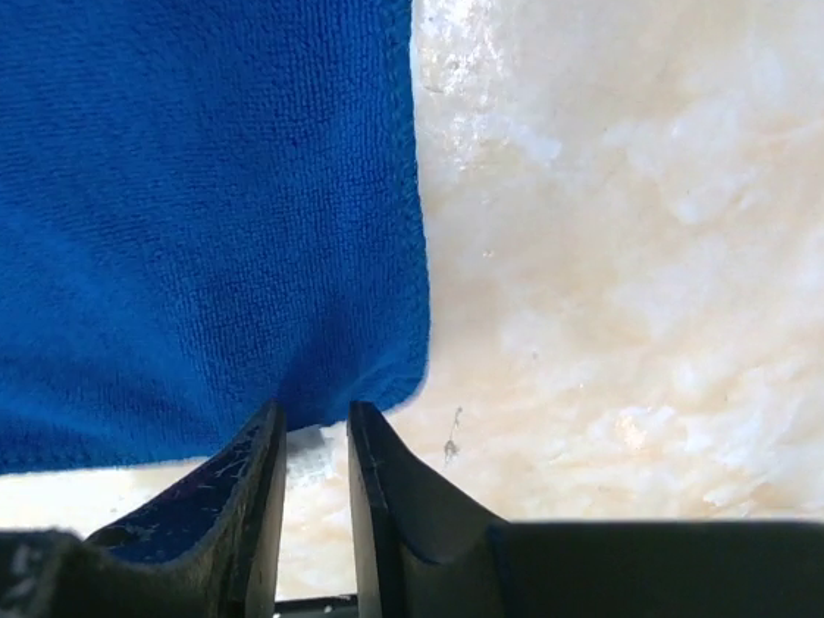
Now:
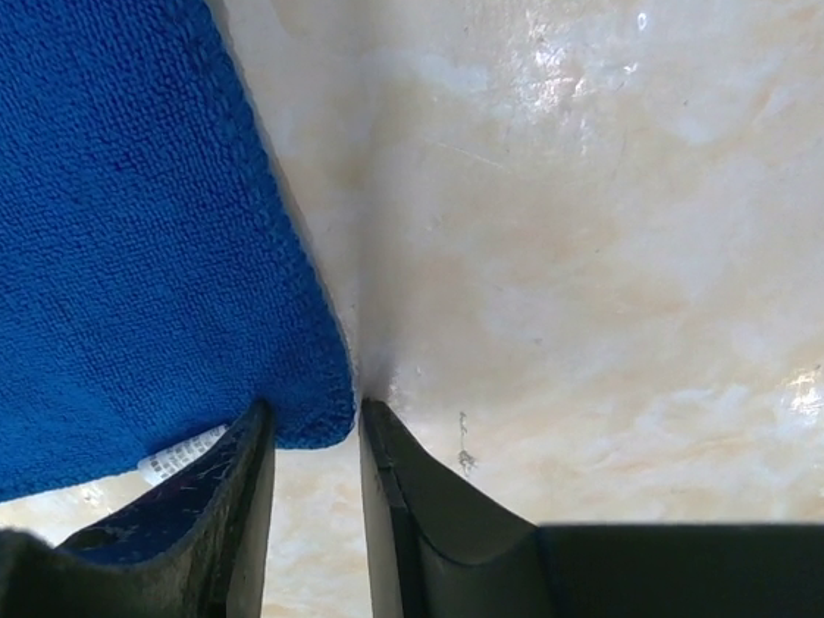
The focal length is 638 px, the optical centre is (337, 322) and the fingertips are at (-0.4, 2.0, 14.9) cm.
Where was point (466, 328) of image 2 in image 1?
[485, 338]
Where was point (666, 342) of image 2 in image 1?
[627, 368]
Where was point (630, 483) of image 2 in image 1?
[570, 479]
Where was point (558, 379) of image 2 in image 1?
[541, 388]
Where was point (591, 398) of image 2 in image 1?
[561, 406]
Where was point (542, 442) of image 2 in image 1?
[514, 439]
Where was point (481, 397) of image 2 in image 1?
[478, 396]
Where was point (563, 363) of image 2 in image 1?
[549, 375]
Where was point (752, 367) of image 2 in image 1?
[681, 394]
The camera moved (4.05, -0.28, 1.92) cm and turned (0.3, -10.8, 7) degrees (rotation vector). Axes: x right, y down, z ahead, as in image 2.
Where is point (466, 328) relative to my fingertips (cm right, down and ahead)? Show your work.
Same point in image 1: (485, 338)
Lens distortion: small
Without the rotation = (485, 338) rotated by (-0.3, 10.8, -7) degrees = (620, 315)
Shift in x = 620 − 466 = 154 px
Pixels from centre = 620 − 337 = 283 px
Depth = (focal length × move right − pixels from centre × move ahead) / shift = (638 × 4.05 − 283 × 1.92) / 154 = (2583.9 − 543.36) / 154 = 2040.54 / 154 = 13.3 cm
Right of the camera = (x − centre x) × depth / focal length = (466 − 337) × 13.3 / 638 = 2.7 cm
Down from the camera = (y − centre y) × depth / focal length = (328 − 322) × 13.3 / 638 = 0.1 cm
From the fingertips = (right, down, depth) − fingertips = (2.7, 0.1, 13.3) − (-0.4, 2.0, 14.9) = (3.1, -1.9, -1.6) cm
Would closing now pinch that exact spot? no
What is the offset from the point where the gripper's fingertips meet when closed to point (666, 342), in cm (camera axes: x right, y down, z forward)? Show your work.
Same point in image 1: (627, 368)
Lens distortion: small
Without the rotation = (627, 368) rotated by (-0.3, 10.8, -7) degrees = (792, 329)
Shift in x = 792 − 666 = 126 px
Pixels from centre = 792 − 337 = 455 px
Depth = (focal length × move right − pixels from centre × move ahead) / shift = (638 × 4.05 − 455 × 1.92) / 126 = (2583.9 − 873.6) / 126 = 1710.3 / 126 = 13.6 cm
Right of the camera = (x − centre x) × depth / focal length = (666 − 337) × 13.6 / 638 = 7.0 cm
Down from the camera = (y − centre y) × depth / focal length = (342 − 322) × 13.6 / 638 = 0.4 cm
From the fingertips = (right, down, depth) − fingertips = (7.0, 0.4, 13.6) − (-0.4, 2.0, 14.9) = (7.4, -1.6, -1.3) cm
Would closing now pinch that exact spot? no
